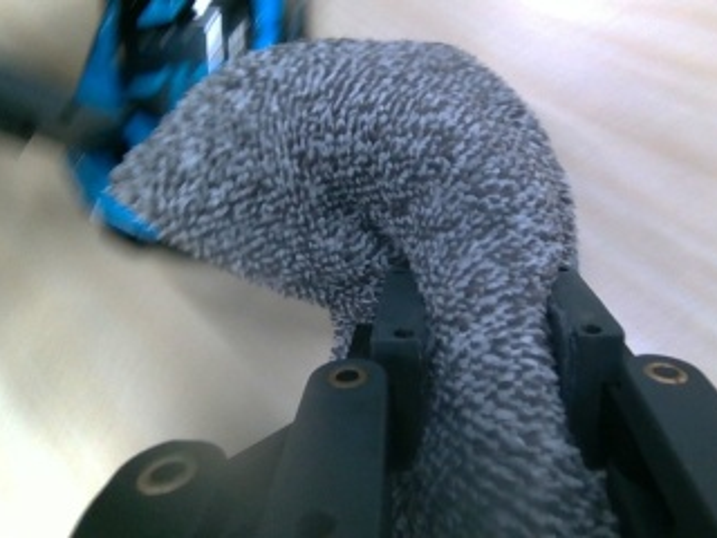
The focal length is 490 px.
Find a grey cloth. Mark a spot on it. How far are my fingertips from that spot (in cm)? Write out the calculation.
Where the fingertips would meet: at (471, 306), depth ~ 11.2 cm
Grey cloth: at (350, 158), depth ~ 9.0 cm
Forward = object depth - fingertip depth = 9.0 - 11.2 = -2.2 cm
Right of the fingertips ~ -2.4 cm
Down from the fingertips ~ -2.9 cm
Distance = sqrt(forward**2 + right**2 + down**2) = sqrt((-2.2)**2 + (-2.4)**2 + (-2.9)**2) = 4.4 cm
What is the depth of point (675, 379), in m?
0.067
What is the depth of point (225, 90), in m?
0.091
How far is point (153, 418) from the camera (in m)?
0.126
